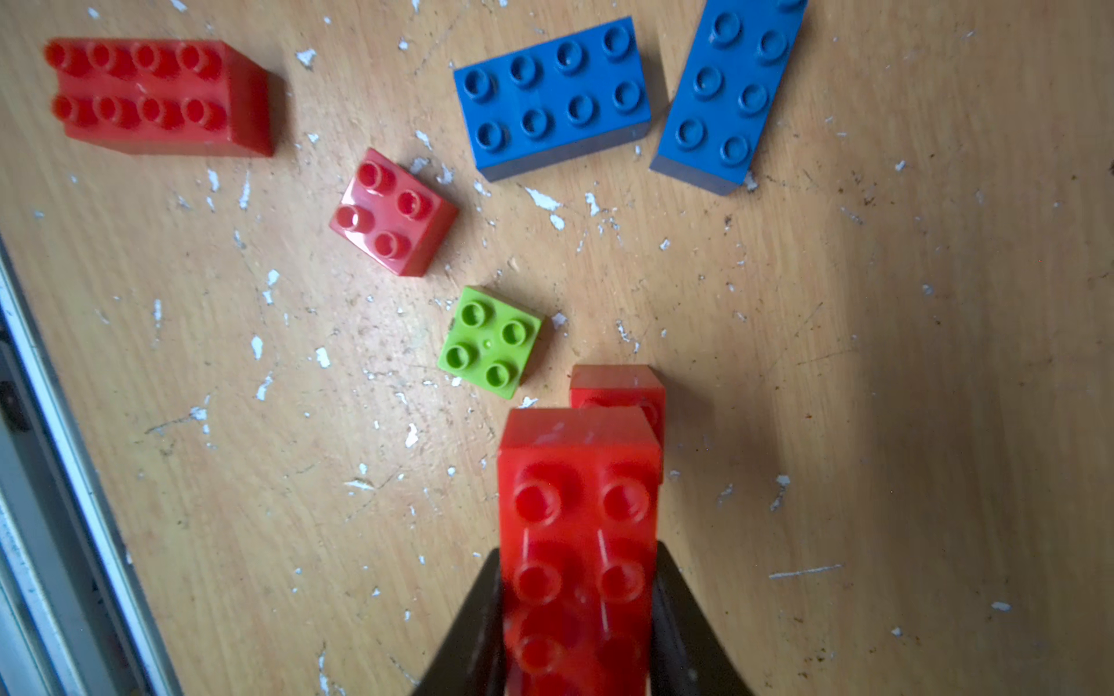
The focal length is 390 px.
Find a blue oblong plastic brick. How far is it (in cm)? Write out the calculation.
Location: (554, 102)
Edges: (466, 126), (643, 75)
Size in pixels = sqrt((643 - 466)^2 + (126 - 75)^2) = 184 px
Actual size ≈ 6.3 cm
Distance = focal length * actual size / size in pixels = 390 * 6.3 / 184 = 13.4 cm
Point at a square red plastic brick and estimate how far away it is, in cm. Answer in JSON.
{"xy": [392, 216], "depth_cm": 14.3}
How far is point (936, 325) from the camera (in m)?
0.157
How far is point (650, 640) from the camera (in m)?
0.074
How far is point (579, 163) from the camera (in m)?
0.155
